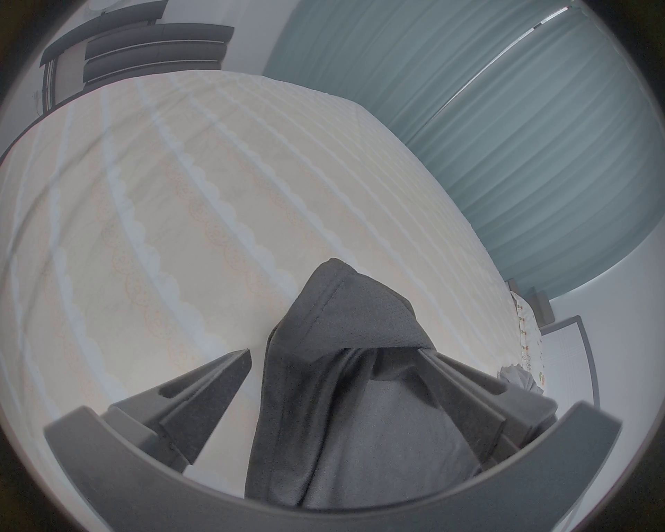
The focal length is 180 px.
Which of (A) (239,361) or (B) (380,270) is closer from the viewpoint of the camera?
(A) (239,361)

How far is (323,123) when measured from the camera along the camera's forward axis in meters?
0.363

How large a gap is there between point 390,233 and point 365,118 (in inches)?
28.82

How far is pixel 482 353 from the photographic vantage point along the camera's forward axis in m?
0.297

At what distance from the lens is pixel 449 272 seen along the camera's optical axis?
34.6cm

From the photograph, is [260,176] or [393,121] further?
[393,121]

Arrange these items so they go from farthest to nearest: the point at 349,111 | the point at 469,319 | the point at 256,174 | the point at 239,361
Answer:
1. the point at 349,111
2. the point at 469,319
3. the point at 256,174
4. the point at 239,361

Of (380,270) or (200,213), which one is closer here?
(200,213)

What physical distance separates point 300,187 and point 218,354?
0.197 metres

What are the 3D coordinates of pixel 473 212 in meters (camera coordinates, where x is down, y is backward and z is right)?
(-0.372, -1.024, 0.997)

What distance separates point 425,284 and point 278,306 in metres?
0.232

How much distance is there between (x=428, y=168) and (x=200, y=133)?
1.326 metres

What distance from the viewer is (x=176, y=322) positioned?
0.312ft

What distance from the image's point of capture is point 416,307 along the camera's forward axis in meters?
0.230

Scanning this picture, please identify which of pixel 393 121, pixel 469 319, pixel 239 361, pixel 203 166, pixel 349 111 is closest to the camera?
pixel 239 361

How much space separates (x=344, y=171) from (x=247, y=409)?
1.094ft

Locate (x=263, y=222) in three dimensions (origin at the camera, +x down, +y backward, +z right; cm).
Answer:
(-4.1, -16.4, -6.5)

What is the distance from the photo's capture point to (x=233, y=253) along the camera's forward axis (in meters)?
0.137

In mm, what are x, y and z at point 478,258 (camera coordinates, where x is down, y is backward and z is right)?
(-29, -589, 581)

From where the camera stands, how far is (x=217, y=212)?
0.143 metres

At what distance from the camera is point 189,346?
94 millimetres

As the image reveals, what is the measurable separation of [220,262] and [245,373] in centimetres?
8.6

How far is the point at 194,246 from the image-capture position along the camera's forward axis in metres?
0.121
